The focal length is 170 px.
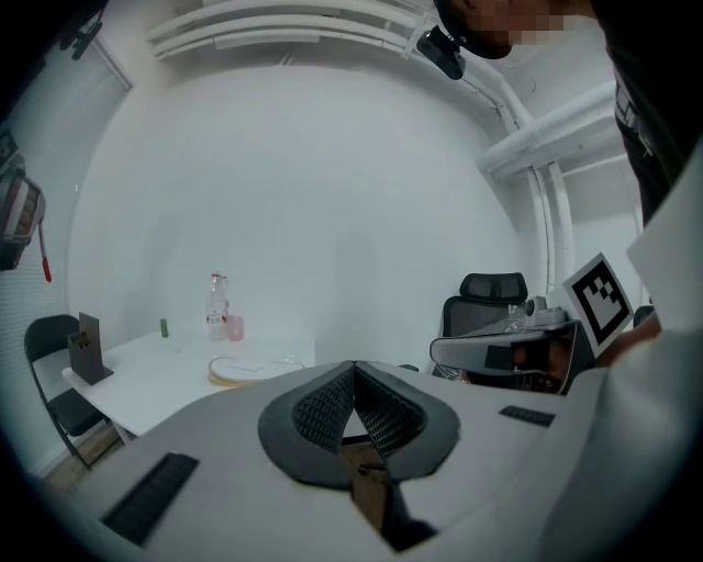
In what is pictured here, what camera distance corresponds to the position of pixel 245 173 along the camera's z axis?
651mm

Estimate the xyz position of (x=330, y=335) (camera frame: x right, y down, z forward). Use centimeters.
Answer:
(-10.1, 26.6, 76.5)

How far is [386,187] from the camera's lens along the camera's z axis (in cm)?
80.8

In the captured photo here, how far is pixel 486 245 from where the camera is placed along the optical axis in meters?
0.987

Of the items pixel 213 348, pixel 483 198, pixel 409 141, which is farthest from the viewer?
pixel 483 198

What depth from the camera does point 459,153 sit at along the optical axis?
0.941m

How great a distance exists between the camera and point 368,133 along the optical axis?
781 mm

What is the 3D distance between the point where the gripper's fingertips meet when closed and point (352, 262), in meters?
0.681

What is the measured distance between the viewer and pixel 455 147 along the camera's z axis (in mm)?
932

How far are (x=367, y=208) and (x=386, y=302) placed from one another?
484 millimetres

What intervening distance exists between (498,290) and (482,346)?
85.8 cm

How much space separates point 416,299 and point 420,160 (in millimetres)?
848

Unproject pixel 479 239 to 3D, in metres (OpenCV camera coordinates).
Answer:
(0.889, -0.278, 0.969)

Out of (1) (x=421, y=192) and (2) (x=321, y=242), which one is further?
(1) (x=421, y=192)

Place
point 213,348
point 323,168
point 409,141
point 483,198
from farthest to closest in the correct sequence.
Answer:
point 483,198
point 409,141
point 323,168
point 213,348

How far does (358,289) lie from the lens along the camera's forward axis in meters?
0.788

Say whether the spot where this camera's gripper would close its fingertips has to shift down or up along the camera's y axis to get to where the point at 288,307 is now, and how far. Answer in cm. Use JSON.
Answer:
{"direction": "down", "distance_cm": 7.5}

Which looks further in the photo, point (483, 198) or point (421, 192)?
point (483, 198)

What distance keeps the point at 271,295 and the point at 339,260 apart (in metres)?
0.350

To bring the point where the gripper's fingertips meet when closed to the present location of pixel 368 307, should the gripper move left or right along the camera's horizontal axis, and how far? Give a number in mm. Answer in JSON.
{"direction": "right", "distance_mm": 77}

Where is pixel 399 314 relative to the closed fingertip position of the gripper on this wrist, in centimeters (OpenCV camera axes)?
(24.3, 12.8, 72.7)

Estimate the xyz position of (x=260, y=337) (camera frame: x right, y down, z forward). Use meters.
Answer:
(-0.420, 0.270, 0.696)

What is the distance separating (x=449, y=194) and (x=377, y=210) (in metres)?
0.547

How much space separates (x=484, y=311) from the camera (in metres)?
0.712

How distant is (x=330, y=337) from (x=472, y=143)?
73.39 inches

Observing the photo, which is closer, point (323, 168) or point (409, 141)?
point (323, 168)

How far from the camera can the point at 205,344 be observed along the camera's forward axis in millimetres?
535
